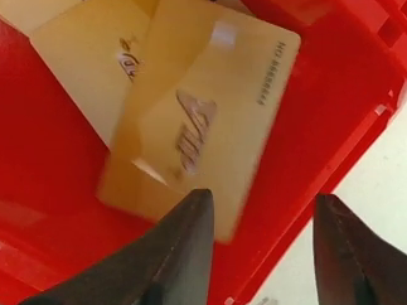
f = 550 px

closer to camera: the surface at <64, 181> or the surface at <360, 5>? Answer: The surface at <360, 5>.
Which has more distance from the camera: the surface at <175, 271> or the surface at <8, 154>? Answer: The surface at <8, 154>.
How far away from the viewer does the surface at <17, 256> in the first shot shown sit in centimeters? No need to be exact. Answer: About 14 cm.
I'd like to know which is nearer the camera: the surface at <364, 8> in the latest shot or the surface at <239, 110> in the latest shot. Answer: The surface at <364, 8> in the latest shot.
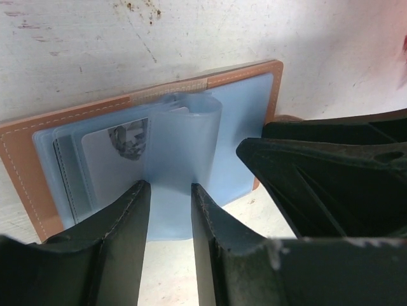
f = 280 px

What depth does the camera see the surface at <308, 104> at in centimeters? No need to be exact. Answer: About 22 cm.
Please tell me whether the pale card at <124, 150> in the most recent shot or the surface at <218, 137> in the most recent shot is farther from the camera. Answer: The surface at <218, 137> in the most recent shot.
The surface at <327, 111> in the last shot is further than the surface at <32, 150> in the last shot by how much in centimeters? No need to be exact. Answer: About 13 cm.
